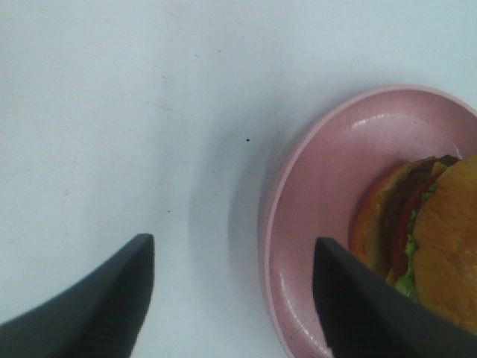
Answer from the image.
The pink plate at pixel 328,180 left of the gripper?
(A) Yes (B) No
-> (B) No
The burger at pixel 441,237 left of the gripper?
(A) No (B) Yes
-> (A) No
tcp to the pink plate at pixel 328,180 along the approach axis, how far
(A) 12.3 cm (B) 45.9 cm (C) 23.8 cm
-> (A) 12.3 cm
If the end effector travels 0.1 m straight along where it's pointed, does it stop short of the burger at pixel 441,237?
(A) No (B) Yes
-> (A) No
